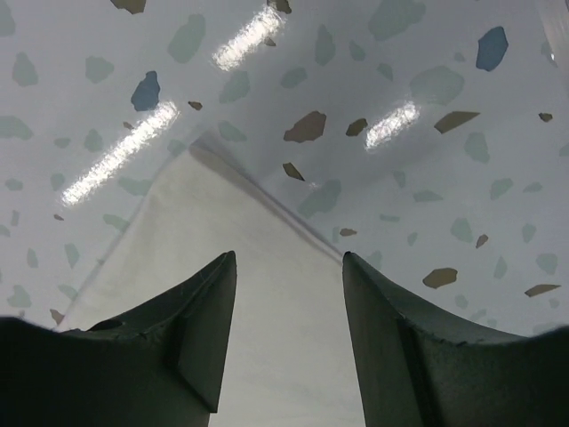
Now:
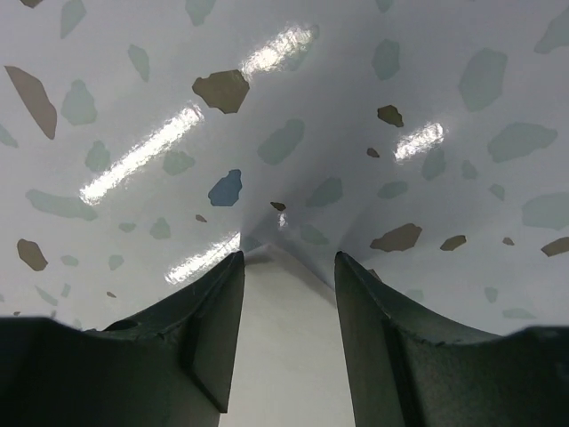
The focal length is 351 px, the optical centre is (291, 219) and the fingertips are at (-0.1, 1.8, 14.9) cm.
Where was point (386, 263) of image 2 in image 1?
[300, 155]
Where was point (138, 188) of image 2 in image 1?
[66, 99]
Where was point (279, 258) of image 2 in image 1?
[204, 159]
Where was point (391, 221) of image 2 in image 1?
[297, 110]
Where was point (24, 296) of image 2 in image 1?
out of view
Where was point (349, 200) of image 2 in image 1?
[257, 93]
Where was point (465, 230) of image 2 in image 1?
[364, 113]
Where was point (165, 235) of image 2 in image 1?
[99, 147]
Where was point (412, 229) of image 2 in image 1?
[318, 117]
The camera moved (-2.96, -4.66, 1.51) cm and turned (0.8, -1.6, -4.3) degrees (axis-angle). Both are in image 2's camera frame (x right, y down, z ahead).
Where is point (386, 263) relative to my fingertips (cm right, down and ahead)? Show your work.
Match in image 1: (300, 155)
Lens distortion: small
Corrected for the turn = (300, 155) rotated by (-0.8, 1.6, 4.3) degrees = (314, 161)
Shift in y = 161 - 263 = -102 px
Pixels from centre = 161 - 219 = -58 px
Depth = (focal length * move down - pixels from centre * move ahead) / shift = (351 * (-4.66) - (-58) * 1.51) / (-102) = (-1635.66 - (-87.58)) / (-102) = -1548.08 / (-102) = 15.2 cm
Right of the camera = (x - centre x) * depth / focal length = (386 - 291) * 15.2 / 351 = 4.1 cm
Down from the camera = (y - centre y) * depth / focal length = (263 - 219) * 15.2 / 351 = 1.9 cm
Offset = (right, down, depth) - fingertips = (4.1, 1.9, 15.2) - (-0.1, 1.8, 14.9) = (4.2, 0.1, 0.3) cm
Between the fingers? maybe
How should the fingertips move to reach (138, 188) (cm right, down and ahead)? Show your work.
Match in image 1: (66, 99)
Lens distortion: small
Corrected for the turn = (66, 99) rotated by (-0.8, 1.6, 4.3) degrees = (90, 91)
Shift in y = 91 - 188 = -97 px
Pixels from centre = 91 - 219 = -128 px
Depth = (focal length * move down - pixels from centre * move ahead) / shift = (351 * (-4.66) - (-128) * 1.51) / (-97) = (-1635.66 - (-193.28)) / (-97) = -1442.38 / (-97) = 14.9 cm
Right of the camera = (x - centre x) * depth / focal length = (138 - 291) * 14.9 / 351 = -6.5 cm
Down from the camera = (y - centre y) * depth / focal length = (188 - 219) * 14.9 / 351 = -1.3 cm
Offset = (right, down, depth) - fingertips = (-6.5, -1.3, 14.9) - (-0.1, 1.8, 14.9) = (-6.4, -3.1, 0.0) cm
Between the fingers? no
